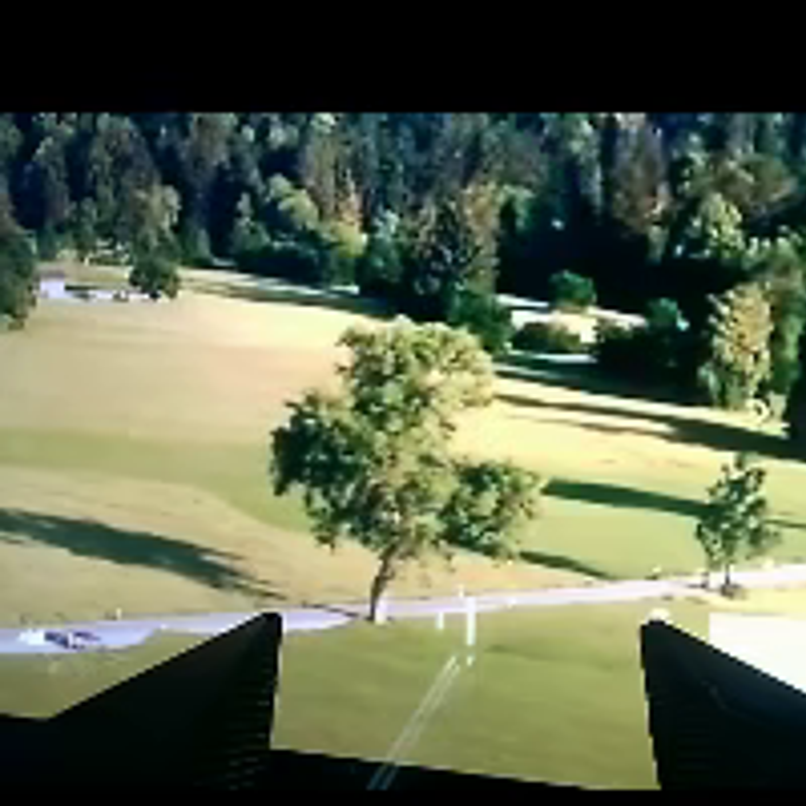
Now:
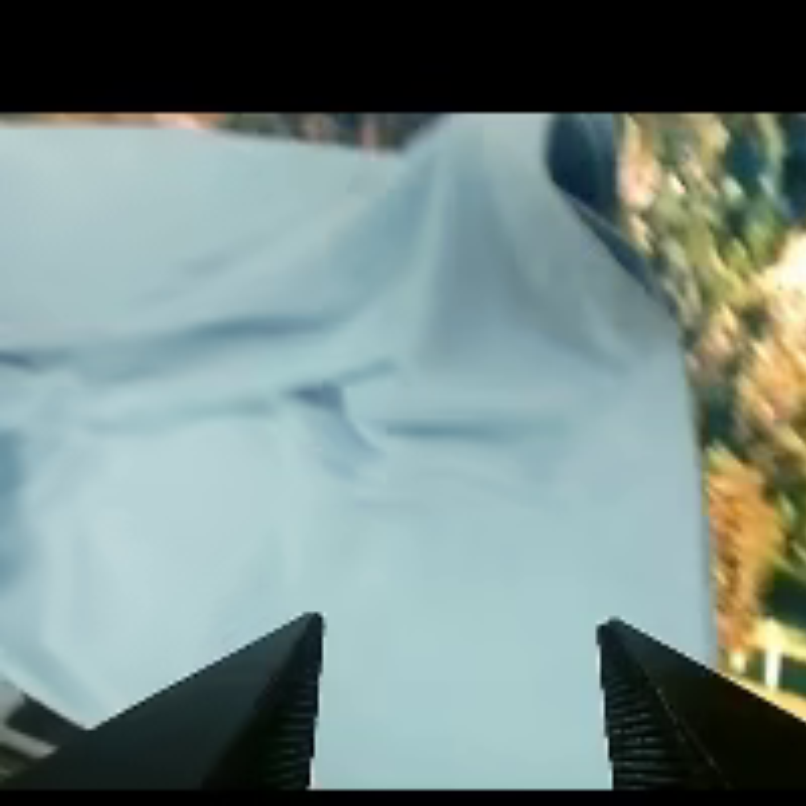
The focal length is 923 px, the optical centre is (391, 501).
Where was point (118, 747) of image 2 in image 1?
on the gripper
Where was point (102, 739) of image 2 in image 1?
on the gripper
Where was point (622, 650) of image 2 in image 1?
on the gripper
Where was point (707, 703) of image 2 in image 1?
on the gripper
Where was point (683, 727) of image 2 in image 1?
on the gripper
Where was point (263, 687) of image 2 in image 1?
on the gripper
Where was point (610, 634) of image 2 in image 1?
on the gripper
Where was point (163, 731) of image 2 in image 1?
on the gripper
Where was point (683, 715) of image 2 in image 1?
on the gripper
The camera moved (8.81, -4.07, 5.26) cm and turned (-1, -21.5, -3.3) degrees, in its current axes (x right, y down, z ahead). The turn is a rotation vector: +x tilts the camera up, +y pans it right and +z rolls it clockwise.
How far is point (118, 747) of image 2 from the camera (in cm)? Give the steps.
In image 1: it moves with the camera, so can't triangulate
Depth ≈ 10.8 cm
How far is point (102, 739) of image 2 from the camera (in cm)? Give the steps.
In image 1: it moves with the camera, so can't triangulate
Depth ≈ 11.2 cm
